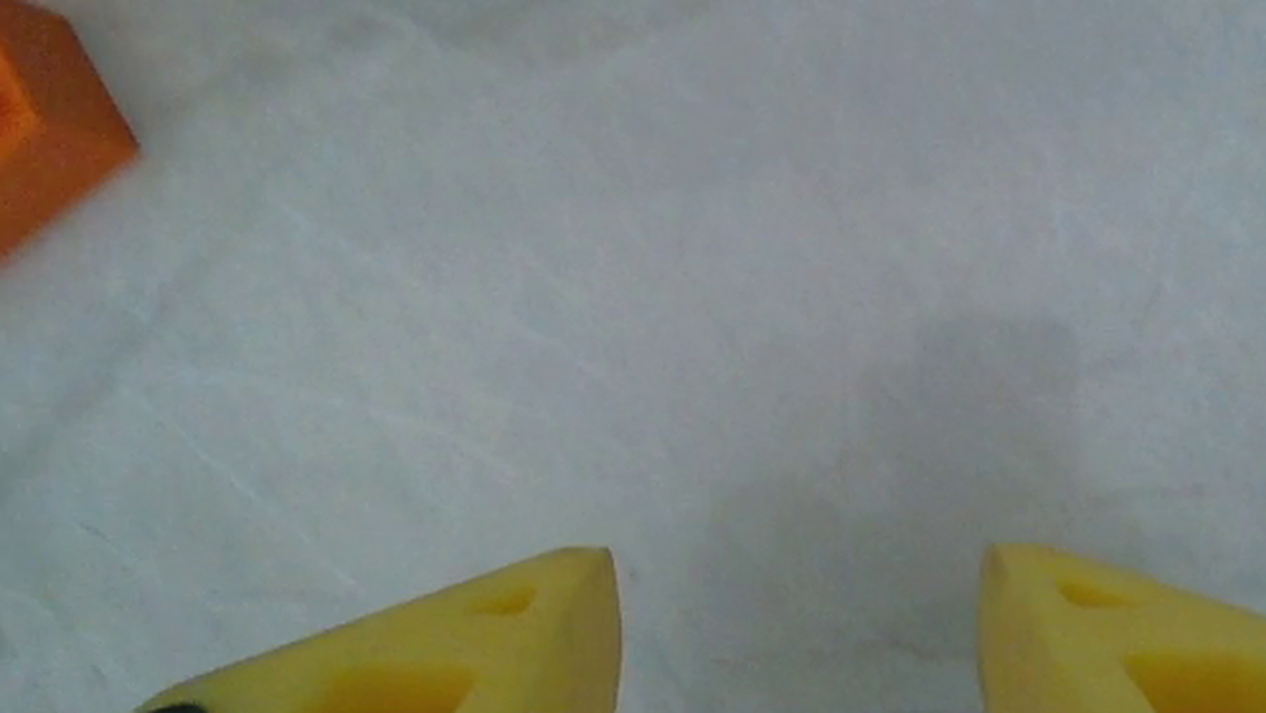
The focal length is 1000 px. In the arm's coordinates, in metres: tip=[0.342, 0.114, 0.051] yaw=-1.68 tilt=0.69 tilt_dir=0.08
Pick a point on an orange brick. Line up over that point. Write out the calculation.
Orange brick: at (31, 117)
Spot straight below the gripper: (841, 549)
Gap right in the picture ≈ -0.114 m
Gap up in the picture ≈ 0.062 m
Picture right, in the arm's axes = (cos(yaw), sin(yaw)) = (cos(-1.68), sin(-1.68)) = (-0.109, -0.994)
Picture up, in the arm's axes = (-sin(yaw), cos(yaw)) = (0.994, -0.109)
Move = gap right × picture right + gap up × picture up = -0.114 × (-0.109, -0.994) + 0.062 × (0.994, -0.109) = (0.074, 0.107) m
Target = tip + move = (0.342, 0.114) + (0.074, 0.107) = (0.416, 0.221) m
Distance to move = √(0.074² + 0.107²) = 0.130 m
Already lined up (within 0.02 m)? 0.130 ≥ 0.02, so no
